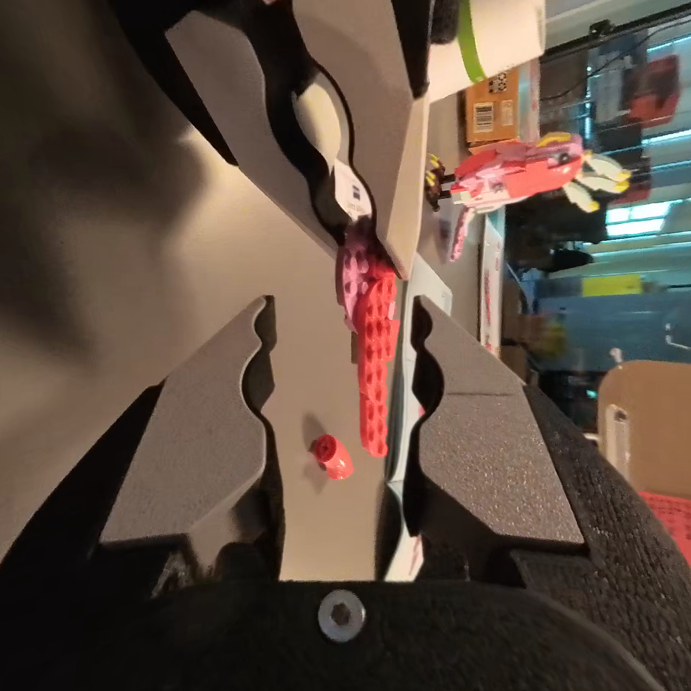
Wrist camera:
Input: The plate at column 376, row 355 is it farther from camera than the brown box at column 488, row 110? (Y/N)
Output: N
Input: What distance is the spot at pixel column 91, row 457 from the camera at in inches? Digits only.
Output: 3.0
Input: Tell me the distance from the viewpoint to the spot at pixel column 391, row 302. In inches, please. Digits only.
Output: 6.0
Input: Who's closer to the camera, the spot at pixel column 299, row 663 or the spot at pixel column 336, row 340?
Output: spot at pixel column 299, row 663
